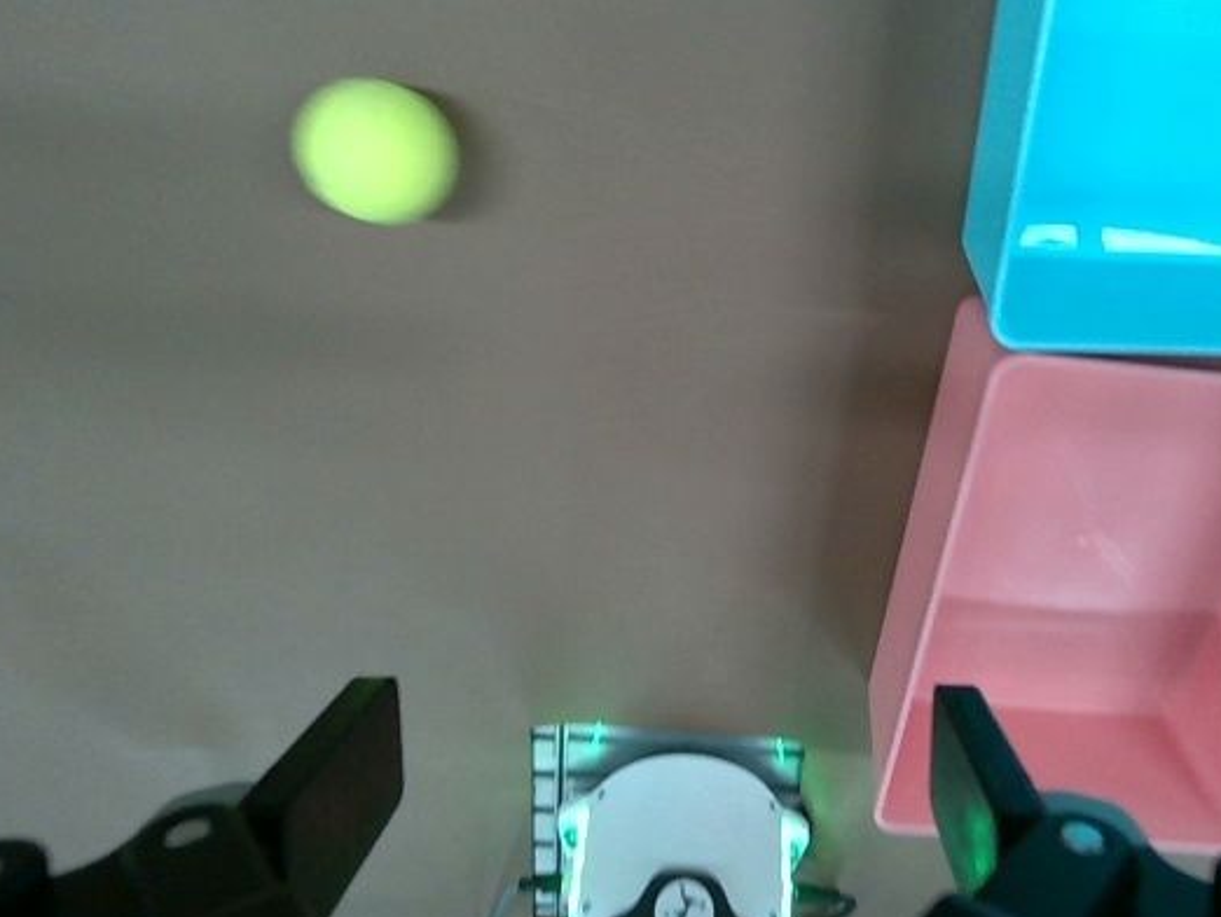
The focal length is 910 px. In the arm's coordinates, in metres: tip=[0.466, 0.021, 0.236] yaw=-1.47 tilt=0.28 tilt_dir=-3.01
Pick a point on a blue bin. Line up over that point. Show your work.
Blue bin: at (1219, 69)
Where the gripper would land: (698, 244)
Gap right in the picture ≈ 0.252 m
Gap up in the picture ≈ 0.085 m
Picture right, in the arm's axes = (cos(yaw), sin(yaw)) = (cos(-1.47), sin(-1.47)) = (0.101, -0.995)
Picture up, in the arm's axes = (-sin(yaw), cos(yaw)) = (0.995, 0.101)
Move = gap right · picture right + gap up · picture up = 0.252 · (0.101, -0.995) + 0.085 · (0.995, 0.101) = (0.110, -0.242) m
Goal = tip + move = (0.466, 0.021) + (0.110, -0.242) = (0.576, -0.221) m
Length of the move = √(0.110² + (-0.242)²) = 0.266 m
Lined up before moving (within 0.02 m)? 0.266 ≥ 0.02, so no
